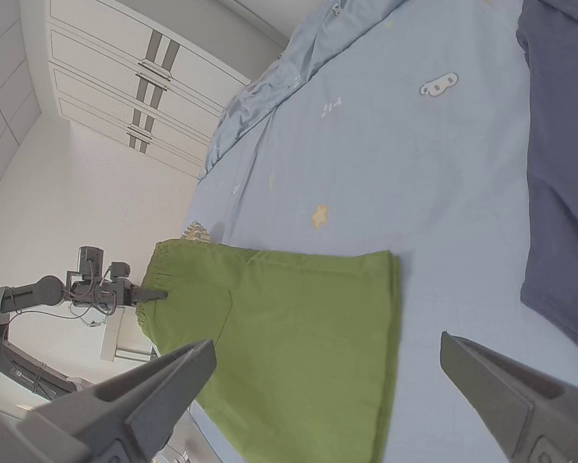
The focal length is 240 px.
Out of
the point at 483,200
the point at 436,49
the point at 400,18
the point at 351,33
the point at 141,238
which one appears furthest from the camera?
the point at 141,238

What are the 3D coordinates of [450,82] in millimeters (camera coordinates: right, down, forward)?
(190, -180, 223)

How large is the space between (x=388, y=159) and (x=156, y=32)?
153.2 cm

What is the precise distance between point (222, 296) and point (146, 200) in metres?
2.715

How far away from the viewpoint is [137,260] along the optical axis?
116.21 inches

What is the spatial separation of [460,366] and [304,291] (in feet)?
0.801

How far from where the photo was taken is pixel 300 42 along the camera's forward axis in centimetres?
64.7

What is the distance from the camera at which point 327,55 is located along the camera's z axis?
1.754ft

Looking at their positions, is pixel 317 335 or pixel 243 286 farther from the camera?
pixel 243 286

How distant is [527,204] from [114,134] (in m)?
2.858

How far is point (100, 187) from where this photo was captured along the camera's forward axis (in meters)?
2.398

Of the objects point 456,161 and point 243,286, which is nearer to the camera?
point 456,161

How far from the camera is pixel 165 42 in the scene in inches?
43.03

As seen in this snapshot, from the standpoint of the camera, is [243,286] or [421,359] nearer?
[421,359]

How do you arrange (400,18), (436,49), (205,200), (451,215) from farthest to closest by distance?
1. (205,200)
2. (400,18)
3. (436,49)
4. (451,215)

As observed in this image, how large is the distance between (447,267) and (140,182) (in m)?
2.993

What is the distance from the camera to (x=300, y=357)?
10.50 inches

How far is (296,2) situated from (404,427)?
1880 millimetres

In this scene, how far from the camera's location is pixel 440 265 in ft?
0.590

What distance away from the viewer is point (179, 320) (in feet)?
1.417

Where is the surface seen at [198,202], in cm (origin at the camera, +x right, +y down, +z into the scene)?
(-45.7, -14.1, 120.3)

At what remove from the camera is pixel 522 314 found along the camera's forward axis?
4.50 inches

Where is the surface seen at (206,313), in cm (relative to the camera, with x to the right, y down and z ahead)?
(-15.2, 14.8, 42.9)
